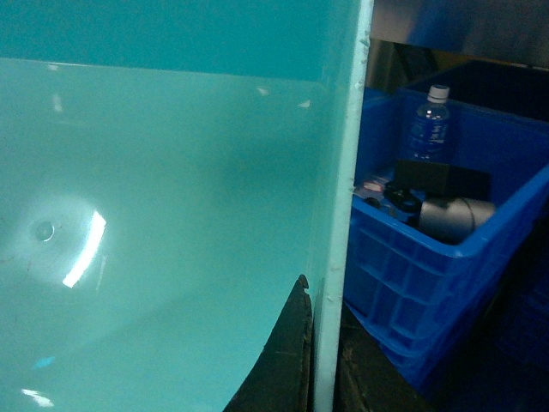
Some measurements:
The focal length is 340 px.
Query: Camera-to-point (452, 215) range? Give it in m. Reply in plain English.
Result: In camera coordinates, point (452, 215) has a depth of 0.539 meters.
Query: Camera distance of point (101, 109)? Give it in m. Reply in plain English.
Result: By my estimate, point (101, 109) is 0.199 meters from the camera.
Query: Depth check: is point (407, 314) in front of point (284, 357) from the camera's point of view?
Result: no
Query: Tell me the distance from the viewpoint to point (162, 118). Give it in m. Reply in plain English.
Result: Relative to the camera, point (162, 118) sits at a depth of 0.196 meters.
Query: Tell me how far into the scene point (485, 239) sits, measured from the camera. Give it in m. Reply in plain English.
Result: From where the picture was taken, point (485, 239) is about 0.336 meters away.
Query: what is distance between point (162, 118) and point (284, 357)
Give it in m. Reply in plain English.
Result: Straight-line distance, point (162, 118) to point (284, 357): 0.167 meters.
Query: distance point (200, 78) and point (485, 239)
Give it in m. Reply in plain English.
Result: The segment joining point (200, 78) and point (485, 239) has a length of 0.303 meters.
Query: Please give distance of point (101, 109) from point (452, 215). Give it in m. Reply in plain English.
Result: The Euclidean distance from point (101, 109) to point (452, 215) measures 0.511 meters.
